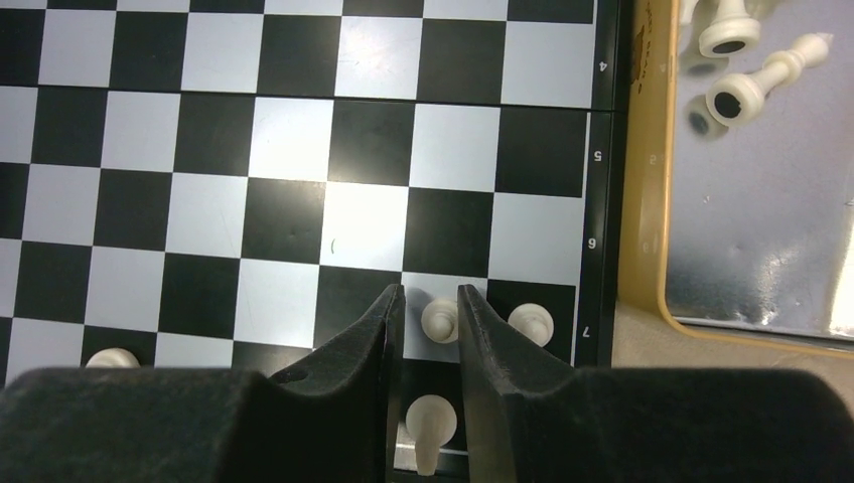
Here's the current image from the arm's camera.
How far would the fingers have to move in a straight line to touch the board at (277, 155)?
8 centimetres
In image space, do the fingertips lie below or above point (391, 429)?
above
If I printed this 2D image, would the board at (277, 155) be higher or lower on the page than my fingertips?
higher
